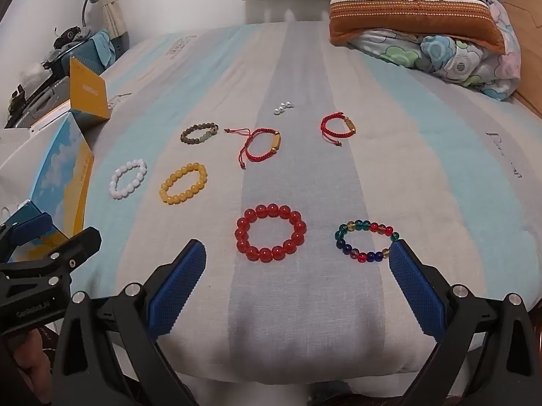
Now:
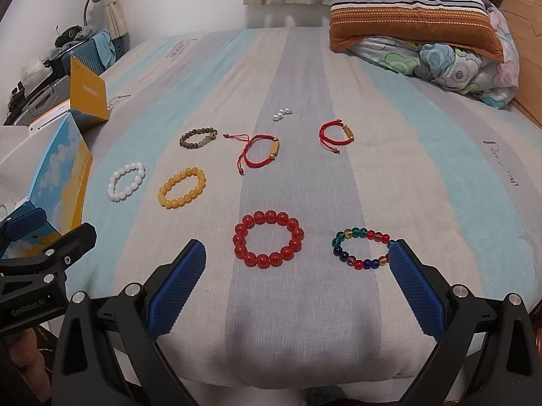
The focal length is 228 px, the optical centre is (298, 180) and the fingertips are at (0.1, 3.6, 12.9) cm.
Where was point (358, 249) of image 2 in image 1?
[361, 242]
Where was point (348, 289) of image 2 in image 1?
[351, 282]
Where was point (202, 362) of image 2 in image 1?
[205, 358]
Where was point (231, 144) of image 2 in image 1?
[232, 138]
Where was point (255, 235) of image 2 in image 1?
[257, 229]
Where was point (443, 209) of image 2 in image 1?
[444, 201]
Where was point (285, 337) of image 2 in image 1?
[288, 332]
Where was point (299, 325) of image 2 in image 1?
[302, 320]
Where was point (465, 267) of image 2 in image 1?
[468, 259]
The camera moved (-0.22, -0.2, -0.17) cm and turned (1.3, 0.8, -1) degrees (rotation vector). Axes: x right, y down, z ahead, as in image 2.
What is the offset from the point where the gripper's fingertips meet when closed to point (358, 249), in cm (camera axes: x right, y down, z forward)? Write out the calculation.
Same point in image 1: (361, 242)
Lens distortion: small
With the camera's turn undone = (361, 242) rotated by (-1.3, -0.8, 1) degrees = (357, 248)
Parallax in x = 357 - 358 = -1 px, too small to triangulate
Estimated depth ≈ 22.9 cm
Right of the camera ≈ 6.3 cm
Down from the camera ≈ 7.4 cm
Offset = (right, down, depth) - fingertips = (6.3, 7.4, 22.9) - (0.1, 3.6, 12.9) = (6.2, 3.8, 10.0) cm
Would the fingertips close on that exact spot? no
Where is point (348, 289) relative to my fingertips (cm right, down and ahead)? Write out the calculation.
Same point in image 1: (351, 282)
Lens distortion: too large to triangulate
Estimated depth ≈ 19.9 cm
Right of the camera ≈ 4.8 cm
Down from the camera ≈ 10.6 cm
Offset = (right, down, depth) - fingertips = (4.8, 10.6, 19.9) - (0.1, 3.6, 12.9) = (4.7, 7.0, 7.0) cm
Would the fingertips close on that exact spot? no
